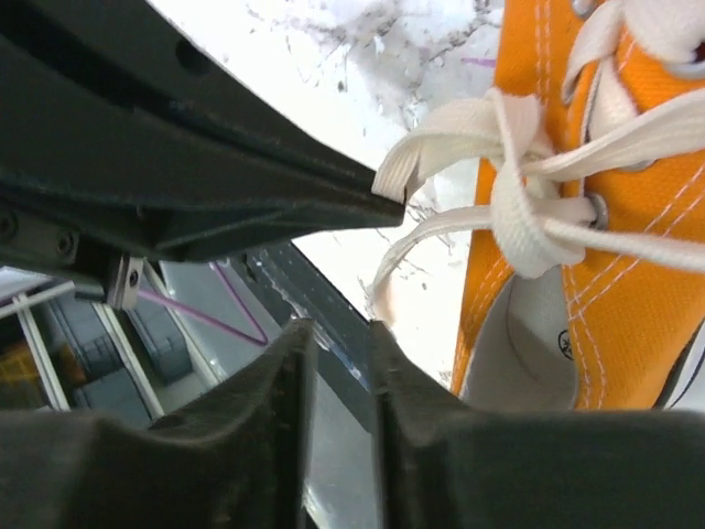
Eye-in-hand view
Q: Please determine whether the point at (653, 42) is closer to the camera than the point at (494, 270). Return a boolean.
A: true
Q: How far is the point at (494, 270) located from the point at (683, 28)?
A: 7.4 cm
Q: Compute the depth of the point at (96, 328) in camera coordinates.
A: 239.3 cm
Q: So how far away from us is the point at (683, 28) in this picture?
A: 7.2 cm
Q: Report the depth value at the point at (271, 96).
A: 30.0 cm
Q: Tell me the distance between the camera and the point at (651, 327).
A: 9.5 cm
Q: Estimate the distance between the camera and the point at (397, 284).
A: 27.3 cm
Q: So how far is the point at (651, 327) from the point at (96, 328)?
A: 268.0 cm
